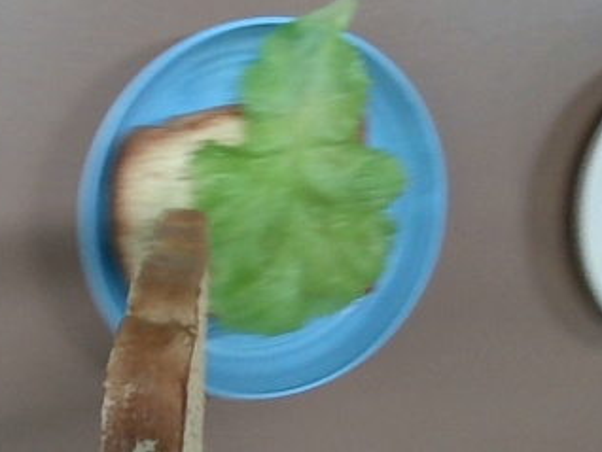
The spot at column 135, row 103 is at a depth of 34.5 cm.
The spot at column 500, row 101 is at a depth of 45.6 cm.
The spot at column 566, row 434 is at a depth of 53.0 cm.
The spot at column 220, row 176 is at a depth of 35.8 cm.
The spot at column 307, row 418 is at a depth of 44.0 cm.
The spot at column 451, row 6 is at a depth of 43.1 cm.
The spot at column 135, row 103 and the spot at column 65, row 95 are 3.7 cm apart.
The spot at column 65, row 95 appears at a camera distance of 34.9 cm.
